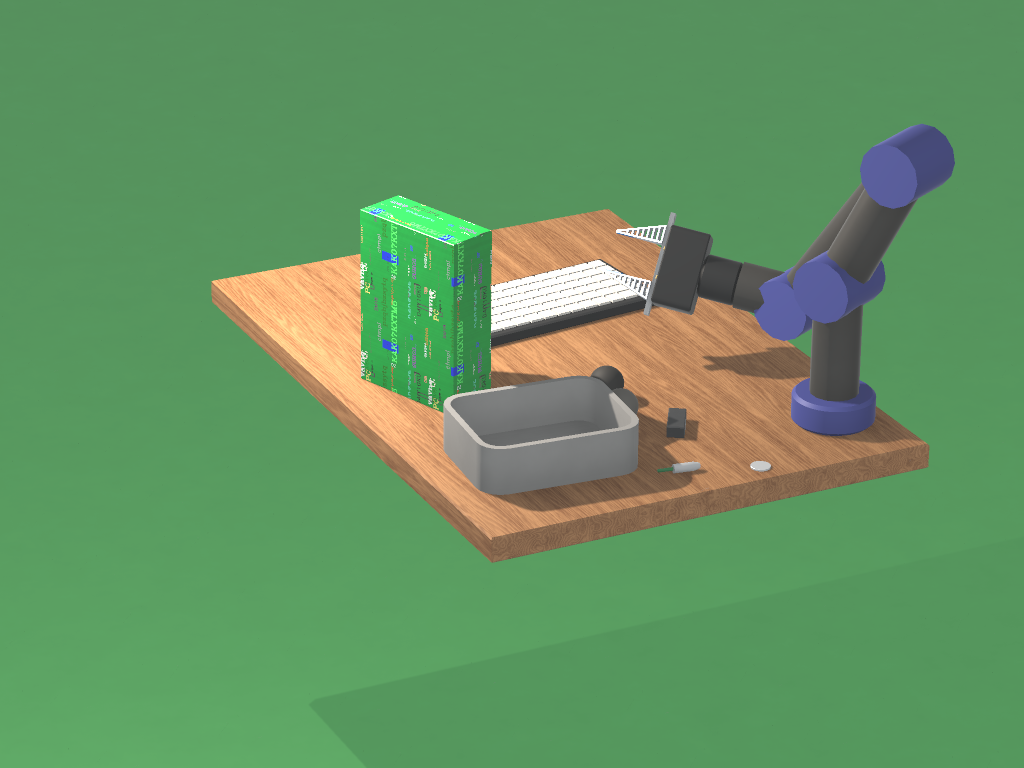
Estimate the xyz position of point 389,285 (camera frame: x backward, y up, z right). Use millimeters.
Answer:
(-4578, 110, -137)

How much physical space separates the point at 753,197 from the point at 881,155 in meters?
2.641

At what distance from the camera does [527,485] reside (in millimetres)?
4398

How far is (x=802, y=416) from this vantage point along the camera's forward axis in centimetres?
454.0

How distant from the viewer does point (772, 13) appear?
7864 millimetres

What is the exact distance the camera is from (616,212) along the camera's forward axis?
693.7 cm

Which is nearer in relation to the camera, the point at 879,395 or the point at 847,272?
the point at 847,272

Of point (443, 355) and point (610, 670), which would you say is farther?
point (610, 670)

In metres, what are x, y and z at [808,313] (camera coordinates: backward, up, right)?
(-4.495, 0.078, 0.327)

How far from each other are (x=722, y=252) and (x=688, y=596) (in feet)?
4.058

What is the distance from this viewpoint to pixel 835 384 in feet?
14.850

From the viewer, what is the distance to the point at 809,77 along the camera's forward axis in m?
7.545

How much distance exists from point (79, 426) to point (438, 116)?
4.646 ft

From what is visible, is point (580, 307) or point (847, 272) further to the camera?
point (580, 307)

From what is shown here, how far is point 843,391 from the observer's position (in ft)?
14.867

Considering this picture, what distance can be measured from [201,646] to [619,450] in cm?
124.8

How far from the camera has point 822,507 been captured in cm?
591.8

